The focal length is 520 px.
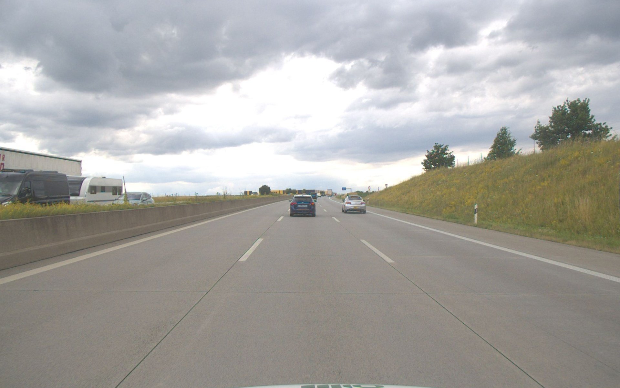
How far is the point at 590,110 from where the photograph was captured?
178 ft

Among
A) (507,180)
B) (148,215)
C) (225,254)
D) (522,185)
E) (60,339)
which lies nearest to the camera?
(60,339)

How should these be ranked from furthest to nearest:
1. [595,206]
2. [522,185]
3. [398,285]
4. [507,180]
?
[507,180], [522,185], [595,206], [398,285]

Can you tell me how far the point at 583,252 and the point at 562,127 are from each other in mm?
43352

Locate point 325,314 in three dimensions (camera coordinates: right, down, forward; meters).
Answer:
(0.13, 1.52, 6.74)

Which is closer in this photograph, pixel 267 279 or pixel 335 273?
pixel 267 279

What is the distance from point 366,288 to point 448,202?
130 feet

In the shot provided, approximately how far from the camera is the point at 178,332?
575 cm

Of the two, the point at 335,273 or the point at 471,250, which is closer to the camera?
the point at 335,273

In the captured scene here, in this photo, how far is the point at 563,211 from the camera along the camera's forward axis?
26870mm

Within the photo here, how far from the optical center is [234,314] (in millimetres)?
6658

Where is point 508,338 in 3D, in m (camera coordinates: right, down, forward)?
(2.13, 1.54, 5.73)

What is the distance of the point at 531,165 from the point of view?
4220 centimetres

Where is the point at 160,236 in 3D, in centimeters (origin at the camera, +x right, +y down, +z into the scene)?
(-539, 153, 1816)

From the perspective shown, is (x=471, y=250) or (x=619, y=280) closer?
(x=619, y=280)

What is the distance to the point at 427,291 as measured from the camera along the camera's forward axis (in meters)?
8.38

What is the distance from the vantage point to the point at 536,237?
64.4 ft

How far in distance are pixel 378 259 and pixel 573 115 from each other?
49096mm

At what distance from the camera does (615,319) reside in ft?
21.8

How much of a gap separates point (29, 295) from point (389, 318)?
5275mm

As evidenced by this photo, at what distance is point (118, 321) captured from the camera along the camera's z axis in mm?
6267

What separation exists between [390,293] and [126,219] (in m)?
12.1

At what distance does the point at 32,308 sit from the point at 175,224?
17108 mm
